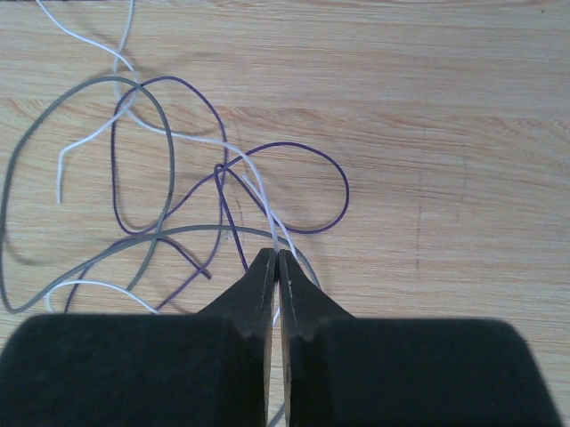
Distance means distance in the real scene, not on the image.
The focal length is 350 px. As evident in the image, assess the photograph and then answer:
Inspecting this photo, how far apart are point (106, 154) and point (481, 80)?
0.758ft

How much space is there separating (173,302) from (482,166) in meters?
0.197

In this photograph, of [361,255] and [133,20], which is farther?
[133,20]

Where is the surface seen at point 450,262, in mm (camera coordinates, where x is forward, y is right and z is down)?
(195, 91, 26)

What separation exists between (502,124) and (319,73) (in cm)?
10.8

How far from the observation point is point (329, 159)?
0.204 metres

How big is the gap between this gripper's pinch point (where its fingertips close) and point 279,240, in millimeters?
53

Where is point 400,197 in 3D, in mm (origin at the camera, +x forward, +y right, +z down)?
(200, 65, -10)

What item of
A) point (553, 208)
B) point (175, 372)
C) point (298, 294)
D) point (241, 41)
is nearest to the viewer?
point (175, 372)

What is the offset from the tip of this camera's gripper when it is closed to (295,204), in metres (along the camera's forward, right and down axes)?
(0.058, 0.010, -0.025)

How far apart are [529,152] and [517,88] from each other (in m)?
0.037

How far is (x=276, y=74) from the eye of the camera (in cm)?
21.2

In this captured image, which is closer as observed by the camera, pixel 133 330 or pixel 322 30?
pixel 133 330

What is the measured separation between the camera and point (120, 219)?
220 millimetres

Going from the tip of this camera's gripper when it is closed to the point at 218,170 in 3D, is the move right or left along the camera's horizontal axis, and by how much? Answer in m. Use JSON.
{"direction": "left", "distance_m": 0.036}

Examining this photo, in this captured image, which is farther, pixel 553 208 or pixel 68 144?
pixel 68 144

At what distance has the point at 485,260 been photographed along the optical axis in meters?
0.193

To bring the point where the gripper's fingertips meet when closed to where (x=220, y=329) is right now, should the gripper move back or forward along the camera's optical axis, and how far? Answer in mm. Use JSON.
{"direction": "back", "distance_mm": 109}

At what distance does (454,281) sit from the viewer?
0.639 feet

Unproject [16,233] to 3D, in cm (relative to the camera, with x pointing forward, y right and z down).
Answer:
(22.8, -17.9, 1.2)

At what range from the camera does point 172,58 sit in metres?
0.220

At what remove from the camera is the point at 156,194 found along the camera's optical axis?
21.8cm

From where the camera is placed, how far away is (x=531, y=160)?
0.192 metres

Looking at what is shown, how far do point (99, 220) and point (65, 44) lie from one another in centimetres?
12.0

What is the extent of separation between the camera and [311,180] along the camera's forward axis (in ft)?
0.678

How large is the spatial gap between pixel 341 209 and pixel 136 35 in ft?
0.567

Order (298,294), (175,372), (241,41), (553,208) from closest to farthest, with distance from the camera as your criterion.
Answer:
1. (175,372)
2. (298,294)
3. (553,208)
4. (241,41)
